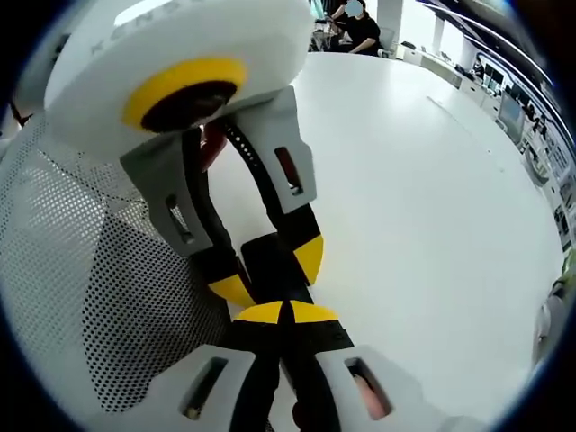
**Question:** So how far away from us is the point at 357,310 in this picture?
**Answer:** 13.7 cm

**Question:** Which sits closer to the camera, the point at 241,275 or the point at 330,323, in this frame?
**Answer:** the point at 330,323

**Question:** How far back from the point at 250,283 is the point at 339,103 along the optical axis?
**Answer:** 14.8 cm

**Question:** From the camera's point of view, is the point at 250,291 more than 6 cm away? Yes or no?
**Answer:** yes

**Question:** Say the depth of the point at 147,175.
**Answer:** 7.4 cm

